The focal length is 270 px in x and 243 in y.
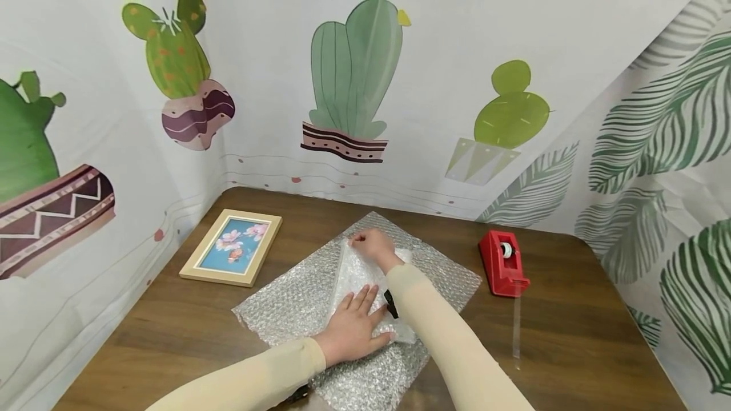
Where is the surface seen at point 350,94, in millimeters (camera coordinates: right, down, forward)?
(-28, -219, 476)

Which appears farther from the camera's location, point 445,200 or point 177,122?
point 445,200

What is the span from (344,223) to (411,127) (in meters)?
0.31

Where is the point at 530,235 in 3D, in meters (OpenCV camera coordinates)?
(0.414, 0.084, 0.678)

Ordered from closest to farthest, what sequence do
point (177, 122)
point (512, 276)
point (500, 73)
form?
point (500, 73), point (177, 122), point (512, 276)

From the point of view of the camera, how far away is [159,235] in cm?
52.3

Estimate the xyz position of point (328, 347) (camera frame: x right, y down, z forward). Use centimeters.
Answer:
(-5.6, 23.5, 39.8)

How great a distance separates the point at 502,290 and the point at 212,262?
608mm

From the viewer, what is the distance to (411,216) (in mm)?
729

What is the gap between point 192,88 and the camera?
17.71 inches

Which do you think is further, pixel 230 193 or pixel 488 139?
pixel 230 193

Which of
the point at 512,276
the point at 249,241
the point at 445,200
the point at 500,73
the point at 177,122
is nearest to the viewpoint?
the point at 500,73

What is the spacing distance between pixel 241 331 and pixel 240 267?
0.14m

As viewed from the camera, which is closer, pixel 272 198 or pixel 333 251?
pixel 333 251

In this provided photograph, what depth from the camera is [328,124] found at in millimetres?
540

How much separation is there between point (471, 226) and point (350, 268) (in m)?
0.35

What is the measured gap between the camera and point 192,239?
1.977 feet

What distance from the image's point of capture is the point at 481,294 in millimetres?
575

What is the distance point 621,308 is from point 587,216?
9.11 inches

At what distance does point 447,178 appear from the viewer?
0.62m

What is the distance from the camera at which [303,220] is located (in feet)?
2.21

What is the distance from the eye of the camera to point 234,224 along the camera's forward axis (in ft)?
2.10

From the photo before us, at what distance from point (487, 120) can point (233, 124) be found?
515 millimetres
